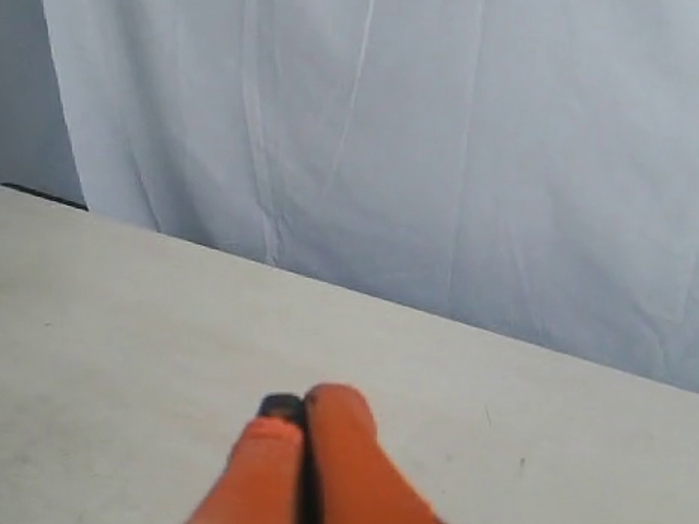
> Depth to the point at (433, 248), please. (in centimeters) Digits only.
84.4
> how far is the point at (433, 248) from the point at (5, 386) in real life
(in centimeters) Digits only.
46.4
> Find the distance between the point at (426, 135) and the camera. (in centimeters) Digits only.
79.1
> Camera distance of the point at (683, 358)? (in centimeters) Digits only.
78.0
> please estimate depth for the point at (614, 319)
(in centimeters) Digits only.
79.2
